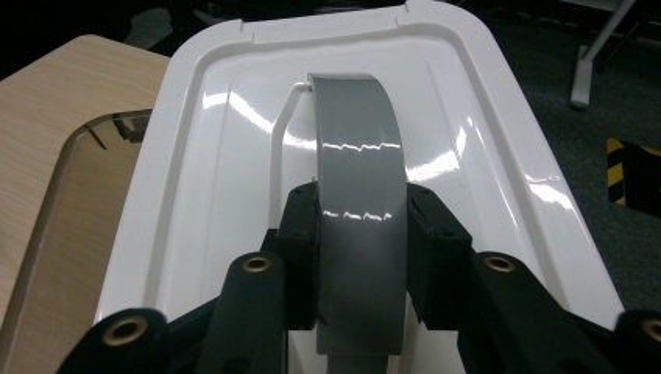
The estimated depth of the point at (187,50) from the camera is 0.6 feet.
The point at (596,133) has a depth from the camera of 4.3 feet.
The depth of the point at (599,36) is 4.9 feet.
Between the point at (604,49) and the point at (513,102), the lens is nearest to the point at (513,102).
